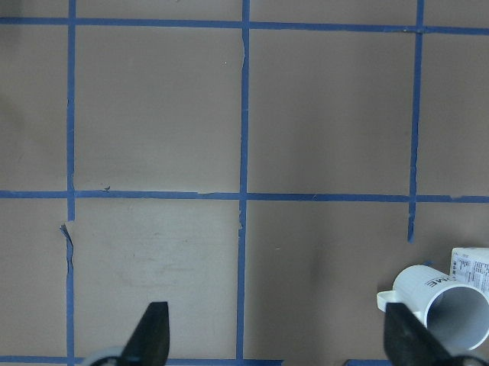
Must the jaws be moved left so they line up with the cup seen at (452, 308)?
nope

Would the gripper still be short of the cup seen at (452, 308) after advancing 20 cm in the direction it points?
yep

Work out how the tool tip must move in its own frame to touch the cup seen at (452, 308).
25.9 cm to the right, 14.2 cm down, 29.7 cm forward

